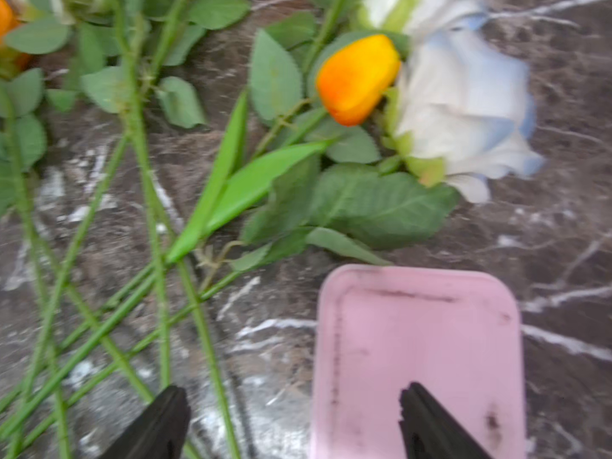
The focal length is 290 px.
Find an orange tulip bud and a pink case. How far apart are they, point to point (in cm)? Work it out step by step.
Orange tulip bud: at (358, 72), depth ≈ 15.0 cm
Pink case: at (409, 325), depth ≈ 13.7 cm
Offset in the image plane ≈ 12.2 cm
Depth offset = 15.0 − 13.7 = 1.3 cm
Distance = √(offset in the image plane² + depth offset²) = √(12.2² + 1.3²) = 12.3 cm
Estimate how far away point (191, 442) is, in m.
0.179
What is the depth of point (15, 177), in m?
0.229
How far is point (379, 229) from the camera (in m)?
0.166
